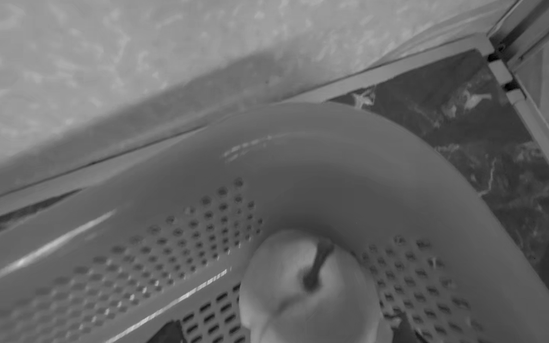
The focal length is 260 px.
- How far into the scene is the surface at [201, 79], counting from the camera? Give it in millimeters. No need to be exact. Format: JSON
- {"result_mm": 184}
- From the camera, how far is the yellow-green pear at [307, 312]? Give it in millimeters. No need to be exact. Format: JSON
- {"result_mm": 109}
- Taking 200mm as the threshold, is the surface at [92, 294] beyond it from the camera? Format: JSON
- {"result": false}
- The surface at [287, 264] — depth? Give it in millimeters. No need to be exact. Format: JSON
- {"result_mm": 117}
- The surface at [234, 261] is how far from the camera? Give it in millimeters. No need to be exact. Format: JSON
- {"result_mm": 163}
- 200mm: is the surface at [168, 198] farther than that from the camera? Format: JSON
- {"result": false}
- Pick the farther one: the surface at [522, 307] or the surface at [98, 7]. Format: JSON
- {"result": "surface at [98, 7]"}
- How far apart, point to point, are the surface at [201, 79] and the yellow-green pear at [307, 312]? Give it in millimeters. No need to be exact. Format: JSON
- {"result_mm": 152}
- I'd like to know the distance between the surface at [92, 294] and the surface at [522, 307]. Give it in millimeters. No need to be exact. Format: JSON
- {"result_mm": 163}
